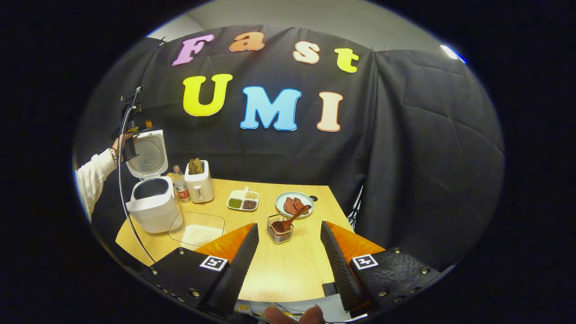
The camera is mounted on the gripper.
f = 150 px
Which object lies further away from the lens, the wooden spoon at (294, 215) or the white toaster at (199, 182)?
the white toaster

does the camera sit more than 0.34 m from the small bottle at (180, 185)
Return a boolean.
true

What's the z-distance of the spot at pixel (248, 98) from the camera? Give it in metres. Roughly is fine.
0.75 m

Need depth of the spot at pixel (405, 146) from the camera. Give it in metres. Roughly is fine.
0.66 m

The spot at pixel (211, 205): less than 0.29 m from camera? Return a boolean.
false

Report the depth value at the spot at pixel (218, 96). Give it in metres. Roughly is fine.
0.69 m

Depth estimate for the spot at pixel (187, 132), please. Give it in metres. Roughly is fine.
0.72 m

